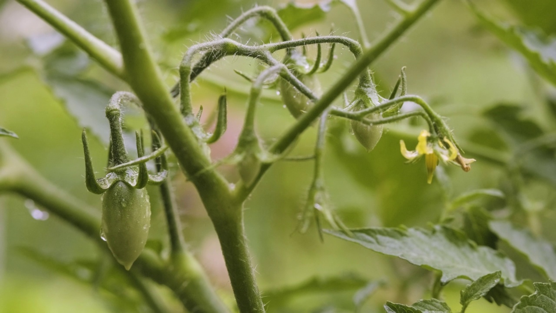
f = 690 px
Judging by eye, the flower truss @ (435, 154) is 0.183 metres from the camera.
The true width of the green unripe tomato @ (125, 221) is 0.013 metres.
The camera is separated from the green leaf @ (436, 251) by 0.213 metres.
In real life, the green unripe tomato @ (125, 221) is about 0.023 metres long.
In real life, the flower truss @ (435, 154) is about 0.020 metres long.
